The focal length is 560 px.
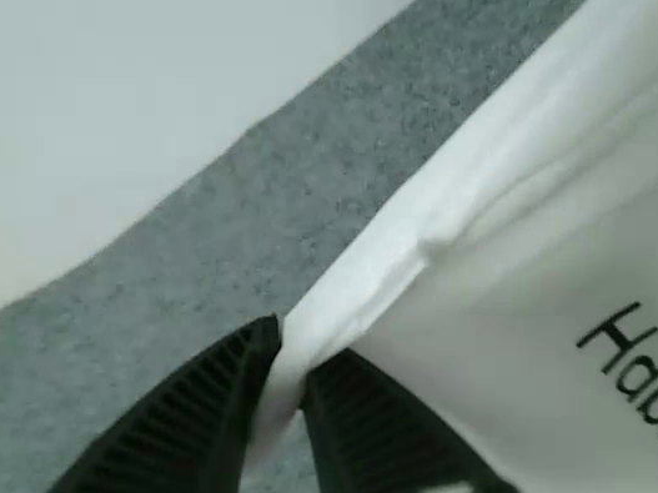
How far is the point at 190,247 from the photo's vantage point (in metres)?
0.459

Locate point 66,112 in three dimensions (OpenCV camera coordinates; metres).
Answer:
(-0.198, -0.101, 0.419)

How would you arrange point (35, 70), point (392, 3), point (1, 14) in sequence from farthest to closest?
point (392, 3) > point (35, 70) > point (1, 14)

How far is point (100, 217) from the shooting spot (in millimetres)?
506

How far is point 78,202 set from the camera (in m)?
0.486

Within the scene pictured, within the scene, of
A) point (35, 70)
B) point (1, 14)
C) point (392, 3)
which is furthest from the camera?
point (392, 3)

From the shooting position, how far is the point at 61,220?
0.496 meters

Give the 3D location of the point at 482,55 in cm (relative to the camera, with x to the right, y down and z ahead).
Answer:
(10.2, -12.7, 37.7)

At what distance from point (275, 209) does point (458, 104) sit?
152 mm

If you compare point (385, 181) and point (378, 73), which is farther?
point (378, 73)

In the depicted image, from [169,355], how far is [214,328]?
4.6 centimetres

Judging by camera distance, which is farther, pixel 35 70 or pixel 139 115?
pixel 139 115

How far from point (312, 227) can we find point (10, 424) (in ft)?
1.111

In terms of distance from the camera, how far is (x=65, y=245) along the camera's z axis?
1.704ft

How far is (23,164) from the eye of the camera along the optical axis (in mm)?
441

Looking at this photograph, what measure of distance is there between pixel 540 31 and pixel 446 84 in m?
0.065

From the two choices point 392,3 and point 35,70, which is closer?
point 35,70

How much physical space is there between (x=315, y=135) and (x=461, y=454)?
36.3 cm

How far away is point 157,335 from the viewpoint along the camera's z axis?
44.3 centimetres

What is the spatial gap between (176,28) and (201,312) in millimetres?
208

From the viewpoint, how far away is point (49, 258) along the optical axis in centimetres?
52.7

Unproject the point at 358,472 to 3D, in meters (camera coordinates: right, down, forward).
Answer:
(0.005, 0.035, 0.088)

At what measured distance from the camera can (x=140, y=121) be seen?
442mm
